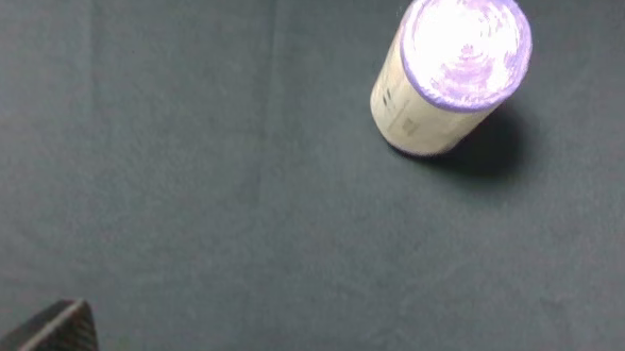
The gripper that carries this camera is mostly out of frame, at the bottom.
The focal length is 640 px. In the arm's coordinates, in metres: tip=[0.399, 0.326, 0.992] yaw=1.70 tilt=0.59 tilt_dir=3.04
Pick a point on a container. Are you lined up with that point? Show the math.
Container: at (449, 69)
Where the gripper would land: (279, 305)
Offset right in the picture ~ 0.071 m
Offset up in the picture ~ 0.109 m
Picture right, in the arm's axes = (cos(yaw), sin(yaw)) = (cos(1.70), sin(1.70)) = (-0.129, 0.992)
Picture up, in the arm's axes = (-sin(yaw), cos(yaw)) = (-0.992, -0.129)
Move = offset right * picture right + offset up * picture up = 0.071 * (-0.129, 0.992) + 0.109 * (-0.992, -0.129) = (-0.117, 0.056) m
Goal = tip + move = (0.399, 0.326) + (-0.117, 0.056) = (0.282, 0.382) m
Length of the move = sqrt((-0.117)**2 + 0.056**2) = 0.130 m
Lined up (within 0.02 m)? 0.130 >= 0.02, so no
